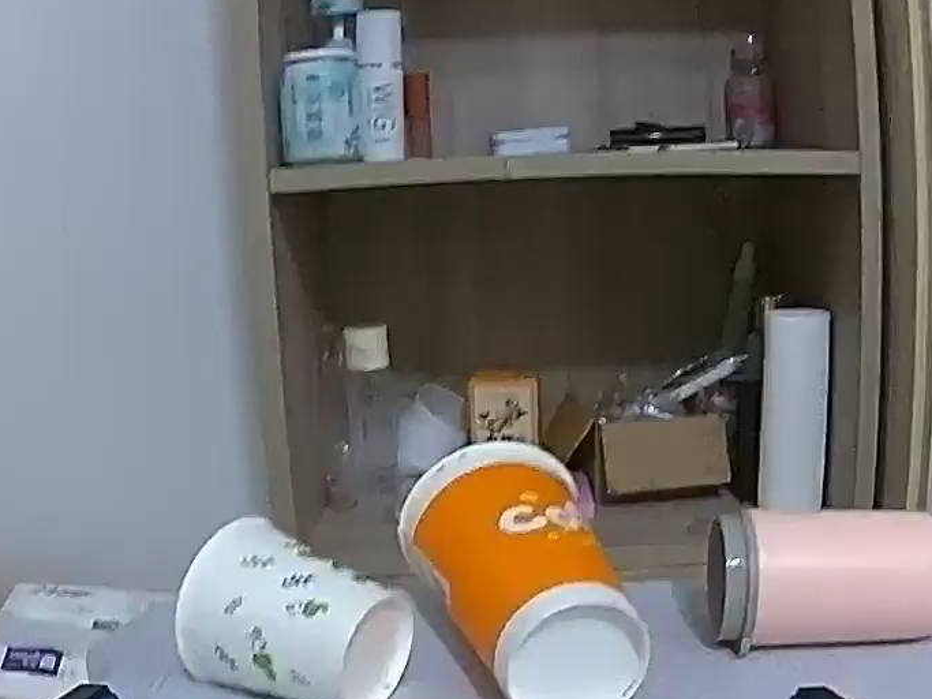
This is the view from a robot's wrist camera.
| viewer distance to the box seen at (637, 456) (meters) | 0.899 |
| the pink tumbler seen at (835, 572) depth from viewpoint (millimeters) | 424 |
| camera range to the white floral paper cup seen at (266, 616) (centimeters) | 40.0 |
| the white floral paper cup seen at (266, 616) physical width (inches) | 2.4 |
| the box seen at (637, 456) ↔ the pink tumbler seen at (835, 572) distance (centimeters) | 47.7 |
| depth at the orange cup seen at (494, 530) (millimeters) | 431 |
